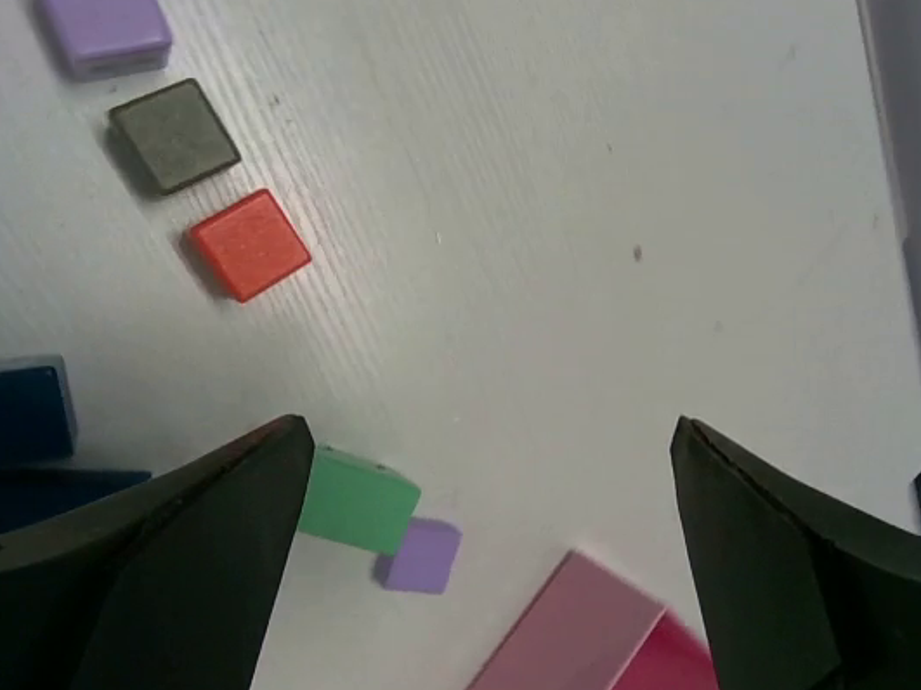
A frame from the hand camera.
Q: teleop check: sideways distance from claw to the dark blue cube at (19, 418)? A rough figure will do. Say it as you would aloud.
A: Left fifteen centimetres.
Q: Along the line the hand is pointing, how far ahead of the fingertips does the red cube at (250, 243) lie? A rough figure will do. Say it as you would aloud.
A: Nine centimetres.
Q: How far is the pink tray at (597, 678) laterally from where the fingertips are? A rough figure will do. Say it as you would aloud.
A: Right four centimetres.
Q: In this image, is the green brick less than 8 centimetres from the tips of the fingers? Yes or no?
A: No.
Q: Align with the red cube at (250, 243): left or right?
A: Left.
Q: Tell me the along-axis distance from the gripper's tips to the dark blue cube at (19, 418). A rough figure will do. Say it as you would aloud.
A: Three centimetres.
